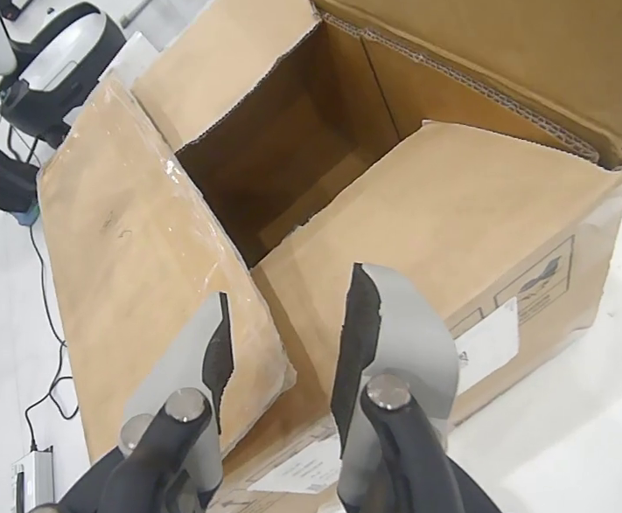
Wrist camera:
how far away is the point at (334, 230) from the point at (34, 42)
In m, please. Estimated: 2.480 meters.
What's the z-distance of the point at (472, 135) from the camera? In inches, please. Close to 7.7 inches.
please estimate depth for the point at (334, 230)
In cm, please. It's roughly 21.1 centimeters from the lens.
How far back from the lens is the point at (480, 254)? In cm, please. Depth: 16.0 centimeters.
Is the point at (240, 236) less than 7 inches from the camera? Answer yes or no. no
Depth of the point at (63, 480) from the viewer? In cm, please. It's roughly 116.2 centimeters from the lens.
